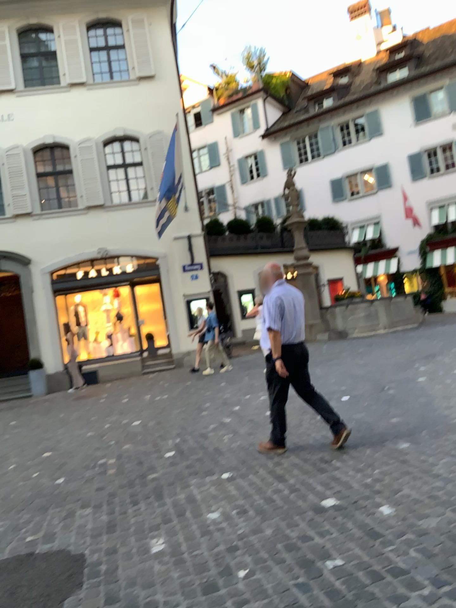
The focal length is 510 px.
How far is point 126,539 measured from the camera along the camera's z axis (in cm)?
315

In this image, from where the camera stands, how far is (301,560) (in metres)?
2.59

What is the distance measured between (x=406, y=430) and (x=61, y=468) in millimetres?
3174

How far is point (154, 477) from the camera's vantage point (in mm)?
4156

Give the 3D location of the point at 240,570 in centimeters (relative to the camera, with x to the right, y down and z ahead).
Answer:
(7, 139, 260)

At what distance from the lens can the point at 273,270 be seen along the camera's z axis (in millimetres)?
4426

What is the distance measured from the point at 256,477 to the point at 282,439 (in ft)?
2.35

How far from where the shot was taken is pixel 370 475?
350cm

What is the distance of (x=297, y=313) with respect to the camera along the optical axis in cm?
435

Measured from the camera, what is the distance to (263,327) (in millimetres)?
4355

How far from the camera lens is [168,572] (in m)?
2.69

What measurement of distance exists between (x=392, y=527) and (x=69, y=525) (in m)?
2.15

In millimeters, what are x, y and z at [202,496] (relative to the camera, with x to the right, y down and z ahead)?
(-177, 1410, 3602)

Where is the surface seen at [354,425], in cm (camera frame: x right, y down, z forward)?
(114, 114, 455)

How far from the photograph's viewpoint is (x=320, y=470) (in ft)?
12.2
